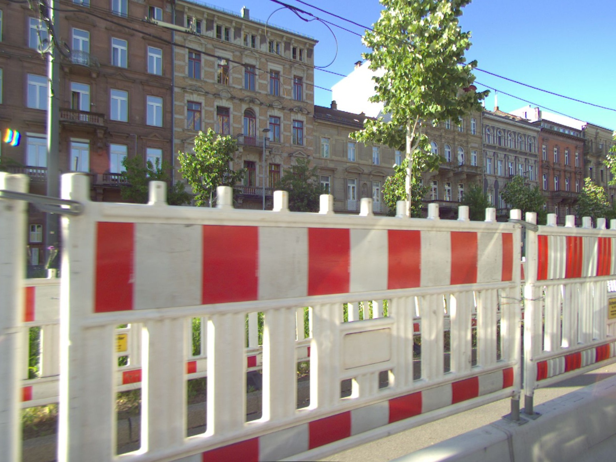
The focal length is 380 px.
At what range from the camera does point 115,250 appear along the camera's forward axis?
25841mm

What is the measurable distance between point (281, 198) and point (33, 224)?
17.0 m

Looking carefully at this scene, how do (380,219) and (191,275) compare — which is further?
(380,219)

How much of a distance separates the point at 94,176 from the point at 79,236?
13.1 ft

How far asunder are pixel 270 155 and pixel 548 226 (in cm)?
4302

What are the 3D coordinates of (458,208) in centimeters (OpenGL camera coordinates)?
(1496, 220, -3798)

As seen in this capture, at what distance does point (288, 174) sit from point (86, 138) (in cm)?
1370

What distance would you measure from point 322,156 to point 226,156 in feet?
69.9

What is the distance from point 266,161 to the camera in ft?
104

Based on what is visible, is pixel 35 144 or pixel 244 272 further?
pixel 35 144

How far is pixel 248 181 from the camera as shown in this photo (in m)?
33.0

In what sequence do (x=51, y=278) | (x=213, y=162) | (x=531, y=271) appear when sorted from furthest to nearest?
(x=213, y=162) > (x=51, y=278) > (x=531, y=271)

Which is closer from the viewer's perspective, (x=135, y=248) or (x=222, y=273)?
(x=222, y=273)

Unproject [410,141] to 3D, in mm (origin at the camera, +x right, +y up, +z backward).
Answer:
(1769, 1483, -6557)

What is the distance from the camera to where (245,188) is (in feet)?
97.7

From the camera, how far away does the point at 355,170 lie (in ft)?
119

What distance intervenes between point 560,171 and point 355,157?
1472 inches

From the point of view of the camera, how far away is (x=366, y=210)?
3705cm

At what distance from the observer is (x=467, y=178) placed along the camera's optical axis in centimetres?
4459

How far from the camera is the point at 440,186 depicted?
42.4 metres

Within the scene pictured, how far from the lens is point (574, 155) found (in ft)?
192

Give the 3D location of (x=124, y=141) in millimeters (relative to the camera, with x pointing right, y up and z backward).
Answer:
(-12765, 5959, -26212)

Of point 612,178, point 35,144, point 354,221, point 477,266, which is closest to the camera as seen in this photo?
point 477,266
